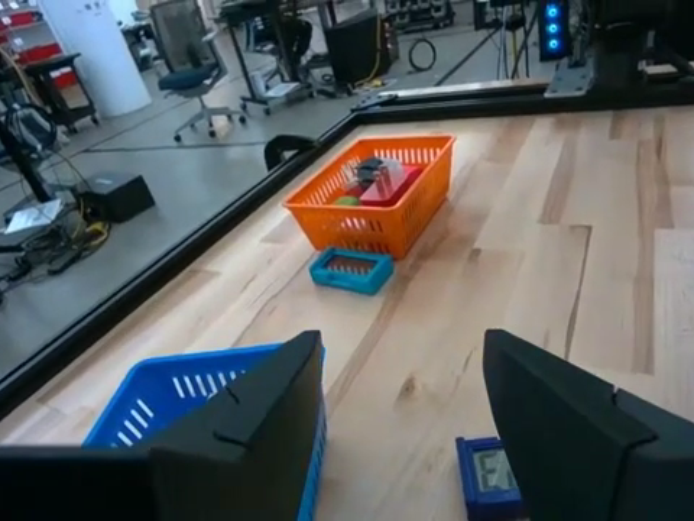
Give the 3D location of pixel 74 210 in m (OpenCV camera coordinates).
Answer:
(-1.816, -0.332, 3.173)

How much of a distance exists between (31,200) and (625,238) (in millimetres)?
3940

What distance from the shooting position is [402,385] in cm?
28.3

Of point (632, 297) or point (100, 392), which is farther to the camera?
point (100, 392)

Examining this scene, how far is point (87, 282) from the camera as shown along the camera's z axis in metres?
2.44

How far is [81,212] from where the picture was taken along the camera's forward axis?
10.307 feet

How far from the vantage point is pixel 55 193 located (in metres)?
3.35

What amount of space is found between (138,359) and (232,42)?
4.95 metres

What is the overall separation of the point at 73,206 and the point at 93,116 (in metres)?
2.86

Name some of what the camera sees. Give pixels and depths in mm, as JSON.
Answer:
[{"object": "dark labelled rectangle", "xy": [489, 471], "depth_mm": 211}]

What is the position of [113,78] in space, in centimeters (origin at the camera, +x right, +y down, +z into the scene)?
(-257.1, -200.1, 523.9)

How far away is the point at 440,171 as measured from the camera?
16.98 inches

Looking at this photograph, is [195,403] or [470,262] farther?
[470,262]

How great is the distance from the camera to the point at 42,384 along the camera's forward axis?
0.37 m

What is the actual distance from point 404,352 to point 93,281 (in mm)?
2521

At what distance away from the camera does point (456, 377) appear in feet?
0.91

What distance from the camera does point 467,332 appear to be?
0.31 meters

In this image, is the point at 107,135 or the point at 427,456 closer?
the point at 427,456
